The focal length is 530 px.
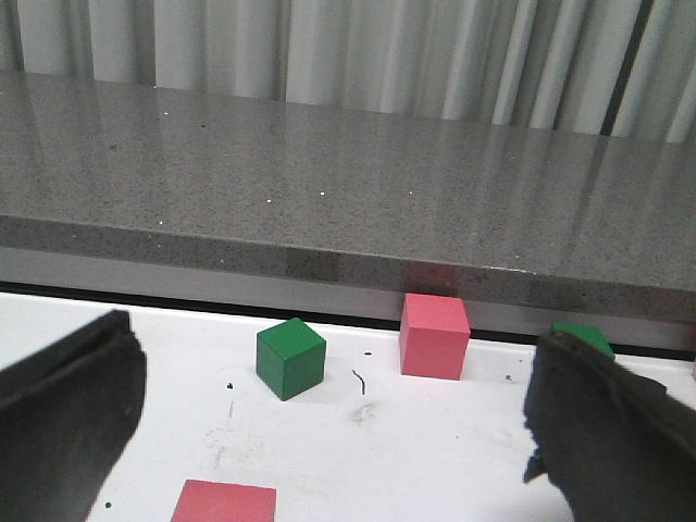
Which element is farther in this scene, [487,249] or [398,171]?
[398,171]

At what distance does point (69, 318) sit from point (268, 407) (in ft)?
0.827

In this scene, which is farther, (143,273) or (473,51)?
(473,51)

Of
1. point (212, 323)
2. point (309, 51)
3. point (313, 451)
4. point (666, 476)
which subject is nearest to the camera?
point (666, 476)

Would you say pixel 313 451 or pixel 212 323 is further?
pixel 212 323

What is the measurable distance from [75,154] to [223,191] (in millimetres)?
231

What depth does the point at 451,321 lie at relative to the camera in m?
0.526

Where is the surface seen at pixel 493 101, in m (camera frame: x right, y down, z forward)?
(0.303, -0.284, 1.126)

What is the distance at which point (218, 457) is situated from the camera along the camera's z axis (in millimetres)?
433

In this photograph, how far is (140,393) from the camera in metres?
0.092

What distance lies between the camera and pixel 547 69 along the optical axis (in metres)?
1.091

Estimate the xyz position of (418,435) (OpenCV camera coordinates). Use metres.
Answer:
(0.061, 0.175, 0.471)

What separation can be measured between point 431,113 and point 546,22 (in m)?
0.280

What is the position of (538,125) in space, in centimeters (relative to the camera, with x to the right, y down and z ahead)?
(40.1, -23.5, 113.3)

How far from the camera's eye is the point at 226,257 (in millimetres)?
576

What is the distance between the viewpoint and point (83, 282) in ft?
1.986

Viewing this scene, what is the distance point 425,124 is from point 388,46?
173 millimetres

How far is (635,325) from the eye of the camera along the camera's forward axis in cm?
58.4

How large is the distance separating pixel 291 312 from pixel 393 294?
119 mm

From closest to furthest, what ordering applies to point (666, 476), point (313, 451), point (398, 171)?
1. point (666, 476)
2. point (313, 451)
3. point (398, 171)

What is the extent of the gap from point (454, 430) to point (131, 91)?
0.915m

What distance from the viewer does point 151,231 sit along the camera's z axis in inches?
22.30

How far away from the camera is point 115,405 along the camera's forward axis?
0.278 ft
